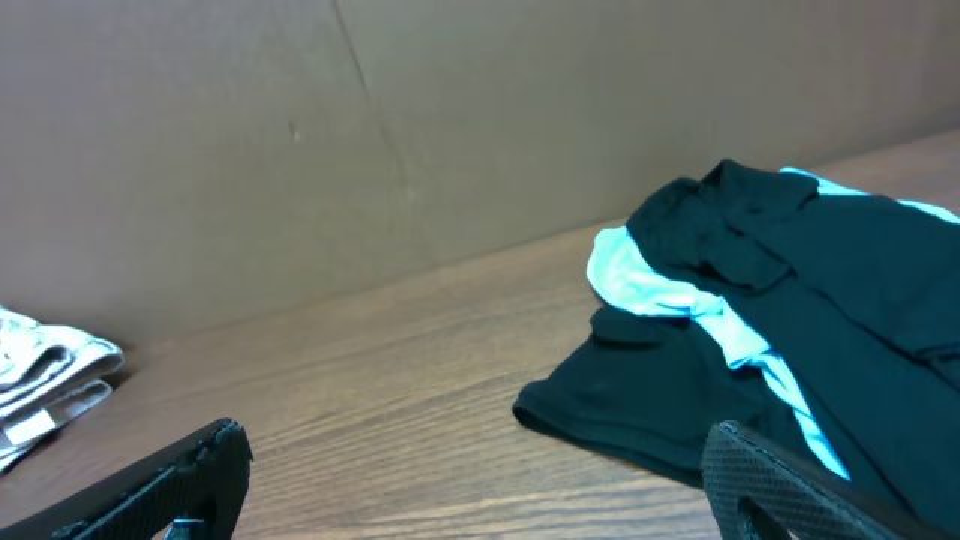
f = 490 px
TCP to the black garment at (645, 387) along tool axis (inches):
7.9
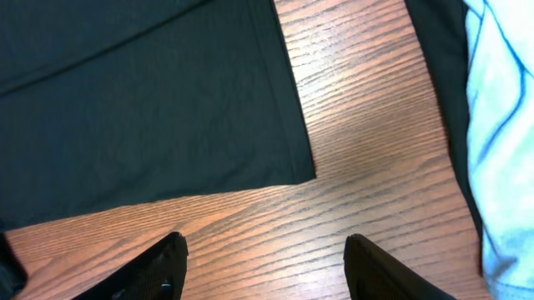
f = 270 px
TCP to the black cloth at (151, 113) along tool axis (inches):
6.9
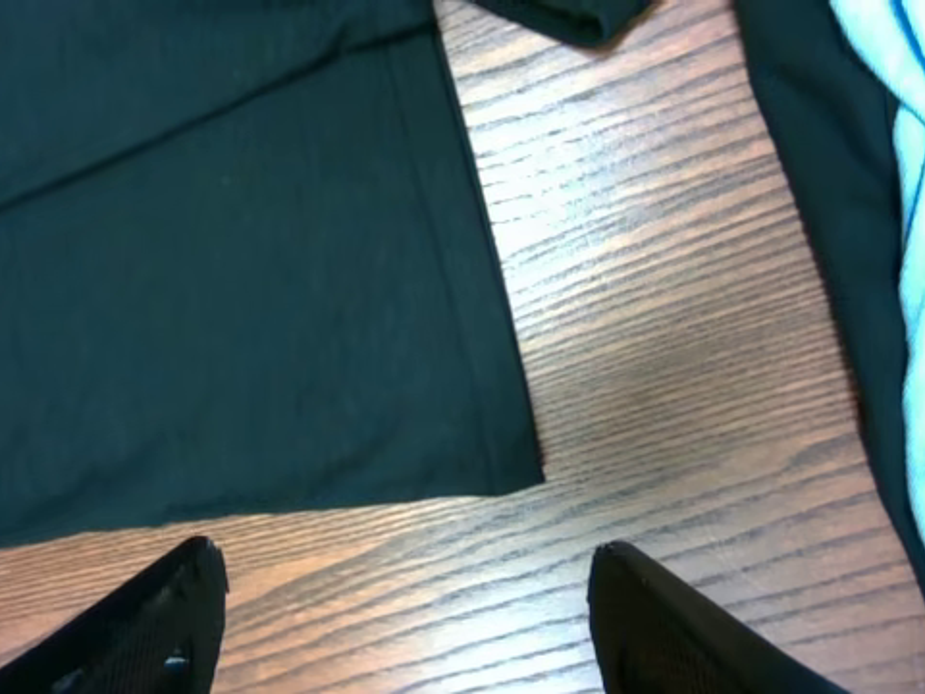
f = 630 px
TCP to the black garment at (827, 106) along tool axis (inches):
5.1
